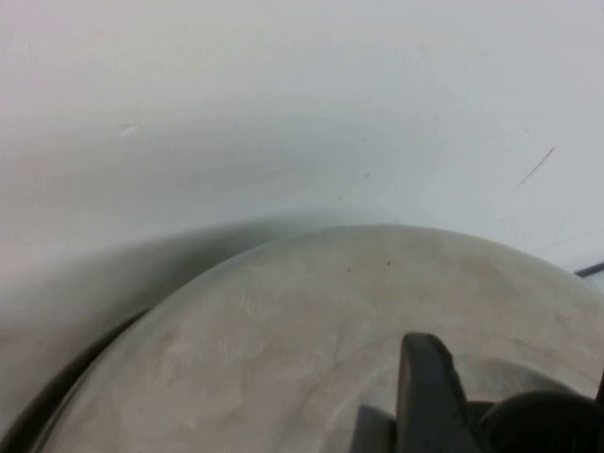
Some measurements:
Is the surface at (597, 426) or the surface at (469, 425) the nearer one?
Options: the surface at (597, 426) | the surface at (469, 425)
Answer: the surface at (469, 425)
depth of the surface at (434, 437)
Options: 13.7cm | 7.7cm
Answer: 7.7cm
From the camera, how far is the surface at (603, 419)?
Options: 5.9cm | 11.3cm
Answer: 11.3cm
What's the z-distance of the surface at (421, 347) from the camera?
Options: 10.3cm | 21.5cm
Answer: 10.3cm
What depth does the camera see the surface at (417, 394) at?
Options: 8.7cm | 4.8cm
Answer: 8.7cm
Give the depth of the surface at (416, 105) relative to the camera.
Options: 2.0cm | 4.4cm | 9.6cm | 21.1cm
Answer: 21.1cm
